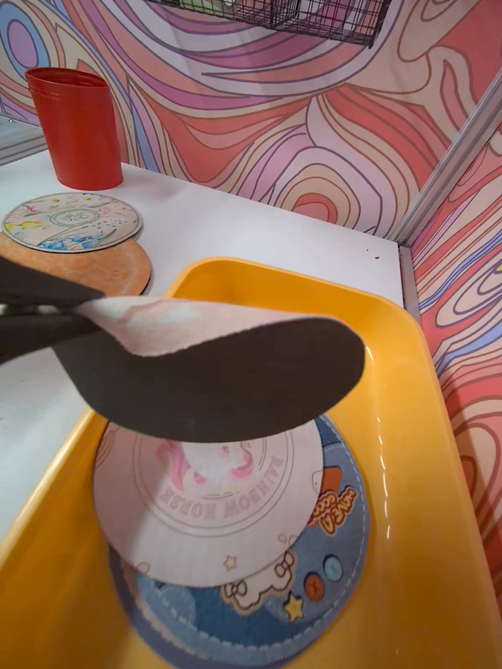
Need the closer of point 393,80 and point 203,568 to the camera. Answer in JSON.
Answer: {"answer": "point 203,568"}
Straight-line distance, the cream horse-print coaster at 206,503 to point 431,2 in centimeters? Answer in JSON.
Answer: {"answer_cm": 66.2}
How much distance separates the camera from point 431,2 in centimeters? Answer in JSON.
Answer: {"answer_cm": 36.3}
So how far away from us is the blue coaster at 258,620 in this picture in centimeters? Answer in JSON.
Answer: {"answer_cm": 19.0}
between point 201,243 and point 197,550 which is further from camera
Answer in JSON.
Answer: {"answer": "point 201,243"}
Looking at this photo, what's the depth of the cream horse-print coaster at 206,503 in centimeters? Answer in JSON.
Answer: {"answer_cm": 21.3}
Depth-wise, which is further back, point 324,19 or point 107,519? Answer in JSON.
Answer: {"answer": "point 324,19"}
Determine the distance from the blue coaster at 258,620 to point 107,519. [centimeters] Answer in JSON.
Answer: {"answer_cm": 10.9}
